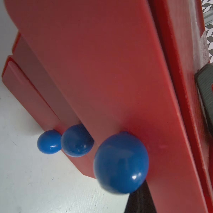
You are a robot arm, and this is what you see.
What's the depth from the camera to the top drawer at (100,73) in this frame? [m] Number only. 0.064
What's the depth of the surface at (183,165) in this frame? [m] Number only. 0.068
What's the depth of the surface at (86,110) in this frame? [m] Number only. 0.088
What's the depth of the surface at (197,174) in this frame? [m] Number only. 0.069
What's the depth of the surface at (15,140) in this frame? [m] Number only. 0.193
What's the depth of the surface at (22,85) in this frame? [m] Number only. 0.159
